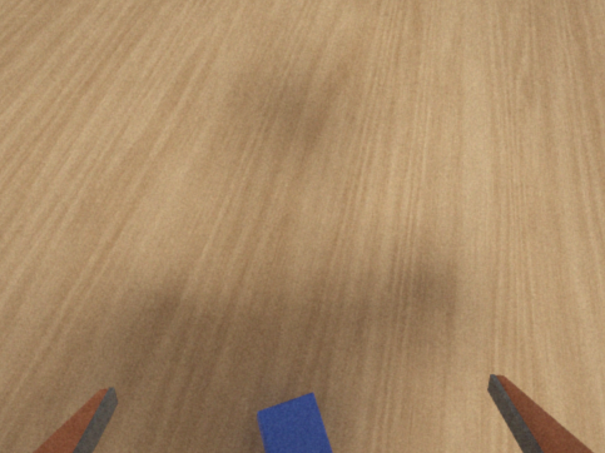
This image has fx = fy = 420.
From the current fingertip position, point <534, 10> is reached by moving 18.2 centimeters to the right, 10.7 centimeters up and 27.4 centimeters forward.
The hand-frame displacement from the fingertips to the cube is 0.3 centimeters to the left, 3.8 centimeters down and 2.1 centimeters forward.
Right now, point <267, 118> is 16.1 centimeters from the gripper tips.
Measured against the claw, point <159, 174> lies left.
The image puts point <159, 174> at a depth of 20.0 centimeters.
